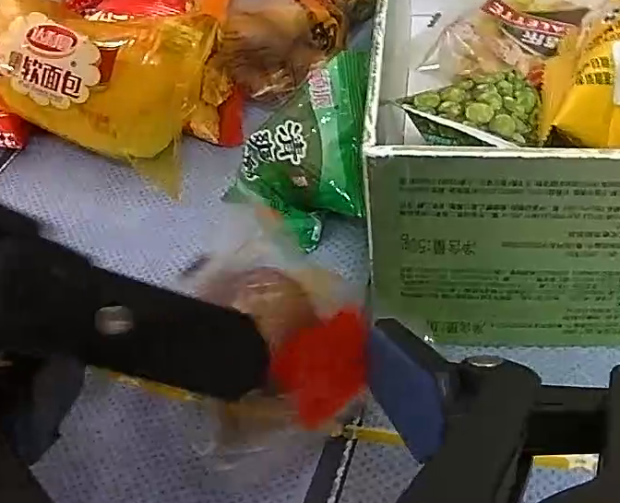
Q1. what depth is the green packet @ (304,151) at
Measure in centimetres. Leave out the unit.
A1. 21

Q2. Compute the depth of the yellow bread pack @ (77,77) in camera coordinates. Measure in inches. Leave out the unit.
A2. 9

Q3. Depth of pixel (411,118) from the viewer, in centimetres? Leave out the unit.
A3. 20

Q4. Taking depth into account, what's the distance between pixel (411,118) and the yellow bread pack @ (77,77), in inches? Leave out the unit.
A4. 5

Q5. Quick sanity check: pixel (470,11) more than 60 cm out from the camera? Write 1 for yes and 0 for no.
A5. 0

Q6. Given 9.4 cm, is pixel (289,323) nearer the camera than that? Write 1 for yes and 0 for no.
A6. 0

